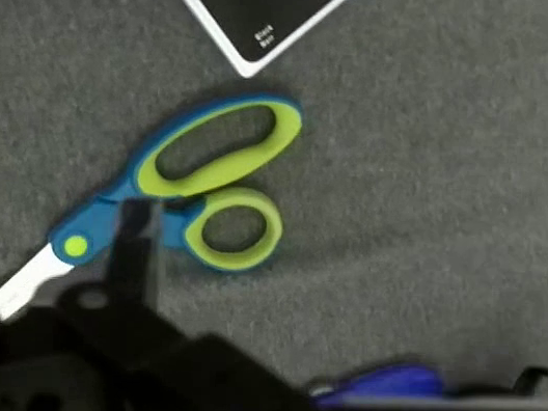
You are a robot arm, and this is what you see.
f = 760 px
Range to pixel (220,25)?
roughly 31.4 centimetres
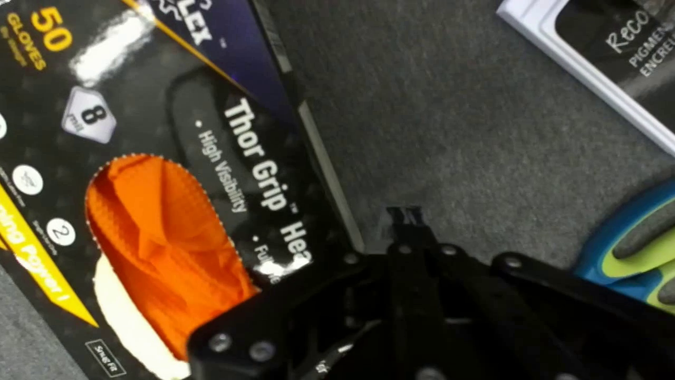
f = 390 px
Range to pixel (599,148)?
roughly 19.8 centimetres
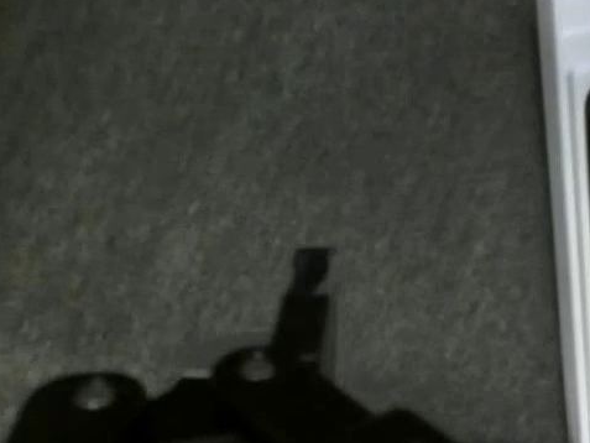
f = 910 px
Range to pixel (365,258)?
roughly 20.5 centimetres
